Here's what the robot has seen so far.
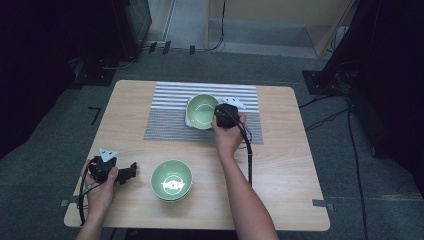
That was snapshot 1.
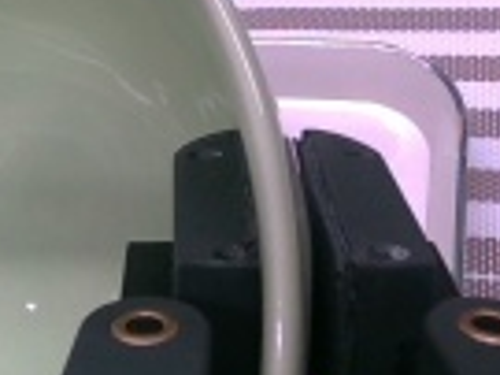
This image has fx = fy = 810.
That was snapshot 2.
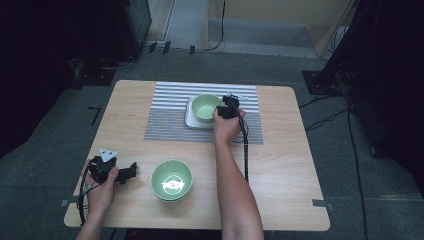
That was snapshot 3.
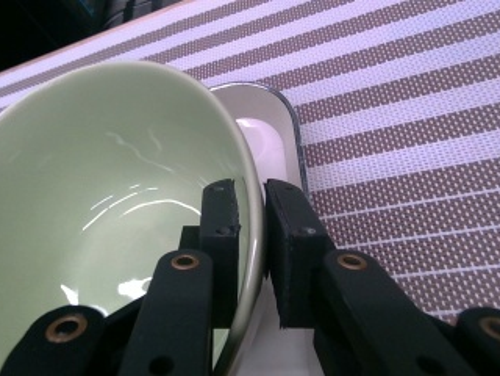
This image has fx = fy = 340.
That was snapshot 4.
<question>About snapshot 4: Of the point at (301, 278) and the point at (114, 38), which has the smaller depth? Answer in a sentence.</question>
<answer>Between the point at (301, 278) and the point at (114, 38), the lens is nearest to the point at (301, 278).</answer>
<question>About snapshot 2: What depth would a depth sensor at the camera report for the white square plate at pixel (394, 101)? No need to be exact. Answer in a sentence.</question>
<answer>Relative to the camera, the white square plate at pixel (394, 101) sits at a depth of 23 centimetres.</answer>
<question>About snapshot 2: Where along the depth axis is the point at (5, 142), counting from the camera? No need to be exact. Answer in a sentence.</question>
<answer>The z-distance from the camera to the point at (5, 142) is 16 centimetres.</answer>
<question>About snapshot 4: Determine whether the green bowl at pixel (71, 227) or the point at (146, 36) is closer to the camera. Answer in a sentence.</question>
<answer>Of the green bowl at pixel (71, 227) and the point at (146, 36), the lower depth value goes to the green bowl at pixel (71, 227).</answer>
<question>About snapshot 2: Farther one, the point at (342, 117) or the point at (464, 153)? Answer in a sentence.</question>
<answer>From the camera's viewpoint, the farther of the point at (342, 117) and the point at (464, 153) is the point at (342, 117).</answer>
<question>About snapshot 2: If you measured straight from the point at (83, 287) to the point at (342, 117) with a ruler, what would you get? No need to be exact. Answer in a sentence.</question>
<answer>Going straight from the point at (83, 287) to the point at (342, 117) covers 11 centimetres.</answer>
